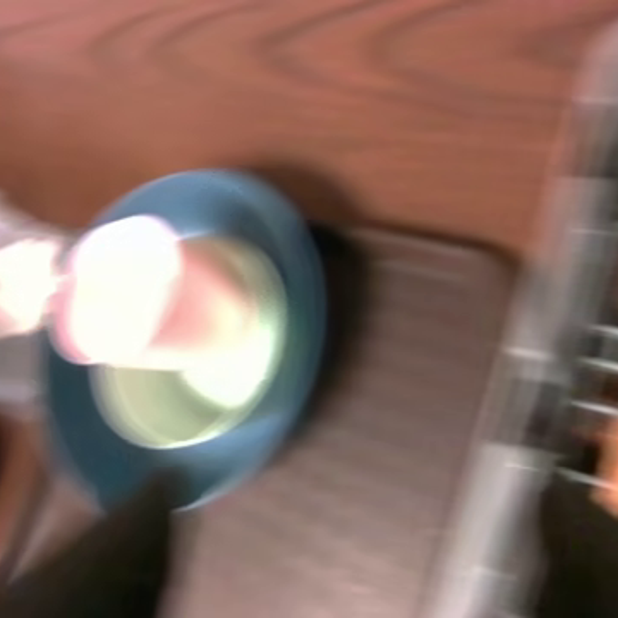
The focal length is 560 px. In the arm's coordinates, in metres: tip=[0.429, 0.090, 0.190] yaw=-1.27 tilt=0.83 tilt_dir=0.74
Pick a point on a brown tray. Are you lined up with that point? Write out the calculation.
Brown tray: pixel (315, 546)
Where the gripper would land if lowered straight down: (475, 496)
Error right in the image ≈ -0.110 m
Error up in the image ≈ -0.031 m
Image right, in the arm's axes = (cos(yaw), sin(yaw)) = (cos(-1.27), sin(-1.27)) = (0.296, -0.955)
Image up, in the arm's axes = (-sin(yaw), cos(yaw)) = (0.955, 0.296)
Move = error right × image right + error up × image up = -0.110 × (0.296, -0.955) + (-0.031) × (0.955, 0.296) = (-0.062, 0.096) m
Target = tip + move = (0.429, 0.090) + (-0.062, 0.096) = (0.367, 0.186) m
Length of the move = √((-0.062)² + 0.096²) = 0.114 m
Lined up (within 0.02 m)? 0.114 ≥ 0.02, so no
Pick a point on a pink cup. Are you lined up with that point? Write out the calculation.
Pink cup: pixel (151, 302)
Where the gripper would land if lowered straight down: (475, 496)
Error right in the image ≈ -0.153 m
Error up in the image ≈ 0.085 m
Image right, in the arm's axes = (cos(yaw), sin(yaw)) = (cos(-1.27), sin(-1.27)) = (0.296, -0.955)
Image up, in the arm's axes = (-sin(yaw), cos(yaw)) = (0.955, 0.296)
Move = error right × image right + error up × image up = -0.153 × (0.296, -0.955) + 0.085 × (0.955, 0.296) = (0.036, 0.171) m
Target = tip + move = (0.429, 0.090) + (0.036, 0.171) = (0.465, 0.261) m
Length of the move = √(0.036² + 0.171²) = 0.175 m
Lined up (within 0.02 m)? 0.175 ≥ 0.02, so no
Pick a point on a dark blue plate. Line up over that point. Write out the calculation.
Dark blue plate: pixel (220, 203)
Where the gripper would land if lowered straight down: (475, 496)
Error right in the image ≈ -0.166 m
Error up in the image ≈ 0.171 m
Image right, in the arm's axes = (cos(yaw), sin(yaw)) = (cos(-1.27), sin(-1.27)) = (0.296, -0.955)
Image up, in the arm's axes = (-sin(yaw), cos(yaw)) = (0.955, 0.296)
Move = error right × image right + error up × image up = -0.166 × (0.296, -0.955) + 0.171 × (0.955, 0.296) = (0.114, 0.209) m
Target = tip + move = (0.429, 0.090) + (0.114, 0.209) = (0.543, 0.299) m
Length of the move = √(0.114² + 0.209²) = 0.238 m
Lined up already (within 0.02 m)? 0.238 ≥ 0.02, so no
